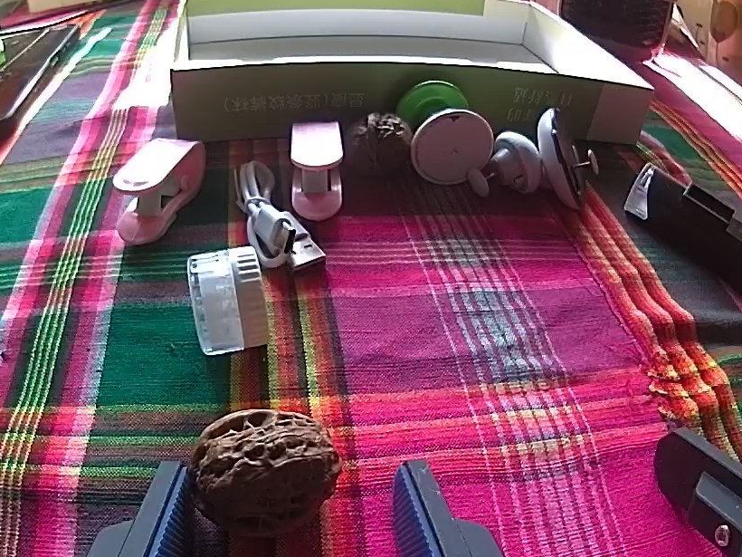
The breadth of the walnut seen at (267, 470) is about 3.0 centimetres.
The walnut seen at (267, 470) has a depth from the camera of 10.7 centimetres.
